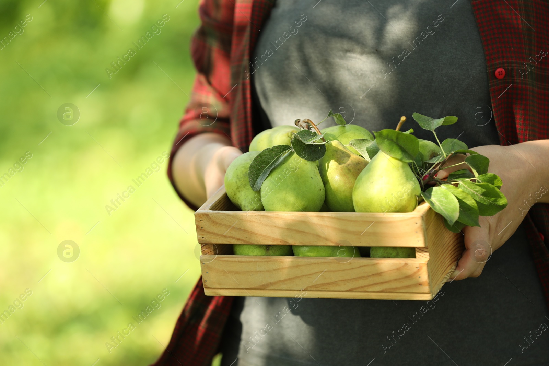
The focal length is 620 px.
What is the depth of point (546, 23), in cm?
81.9
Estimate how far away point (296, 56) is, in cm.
90.1
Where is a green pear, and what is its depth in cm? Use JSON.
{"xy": [340, 175], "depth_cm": 70.0}
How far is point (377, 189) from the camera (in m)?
0.643
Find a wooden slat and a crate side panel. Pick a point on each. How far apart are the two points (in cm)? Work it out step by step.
Wooden slat: at (306, 226), depth ≈ 65.8 cm
Crate side panel: at (315, 273), depth ≈ 66.9 cm
Difference in the image plane ≈ 5.3 cm
Depth difference = 66.9 - 65.8 = 1.1 cm
Distance = √(difference in the image plane² + depth difference²) = √(5.3² + 1.1²) = 5.4 cm
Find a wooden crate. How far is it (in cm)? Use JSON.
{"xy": [324, 270], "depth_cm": 66.4}
